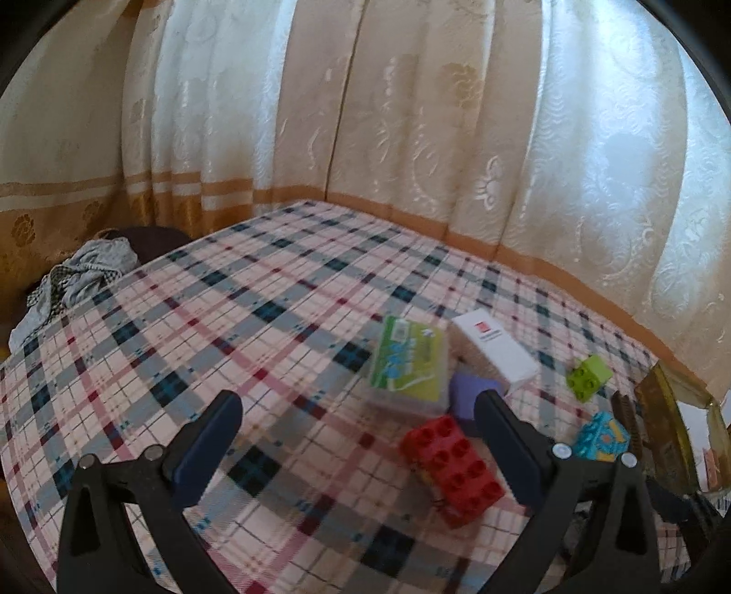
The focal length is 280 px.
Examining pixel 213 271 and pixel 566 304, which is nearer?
pixel 213 271

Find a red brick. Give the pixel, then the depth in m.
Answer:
[452,471], 0.124 m

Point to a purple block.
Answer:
(471,398)

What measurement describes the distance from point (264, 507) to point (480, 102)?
18.60 inches

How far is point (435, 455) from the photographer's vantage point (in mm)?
129

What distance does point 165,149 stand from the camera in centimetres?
55.7

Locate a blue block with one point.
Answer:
[603,437]

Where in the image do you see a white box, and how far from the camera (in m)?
(496, 350), 0.198 m

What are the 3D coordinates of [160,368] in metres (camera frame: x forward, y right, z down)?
(0.162, -0.142, 0.040)

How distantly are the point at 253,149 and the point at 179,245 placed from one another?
1.120 feet

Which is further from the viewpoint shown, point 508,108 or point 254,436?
point 508,108

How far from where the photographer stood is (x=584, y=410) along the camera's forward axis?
187 mm

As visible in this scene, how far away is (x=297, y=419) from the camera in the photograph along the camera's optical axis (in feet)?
0.52

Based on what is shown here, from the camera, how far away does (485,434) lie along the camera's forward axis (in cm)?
8.9

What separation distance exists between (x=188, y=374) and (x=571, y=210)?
1.649 feet

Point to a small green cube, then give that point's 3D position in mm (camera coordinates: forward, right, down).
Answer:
[589, 377], at (187, 214, 60)

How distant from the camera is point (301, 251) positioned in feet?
1.07

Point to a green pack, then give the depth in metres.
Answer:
(409, 366), 0.173 metres

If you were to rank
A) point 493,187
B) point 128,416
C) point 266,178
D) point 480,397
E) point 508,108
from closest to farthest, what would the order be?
1. point 480,397
2. point 128,416
3. point 508,108
4. point 493,187
5. point 266,178

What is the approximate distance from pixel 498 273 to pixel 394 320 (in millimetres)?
254

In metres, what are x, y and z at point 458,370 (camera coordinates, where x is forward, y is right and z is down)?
(0.211, 0.081, 0.046)

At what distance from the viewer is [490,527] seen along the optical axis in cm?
11.2

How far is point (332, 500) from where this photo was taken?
0.12 m
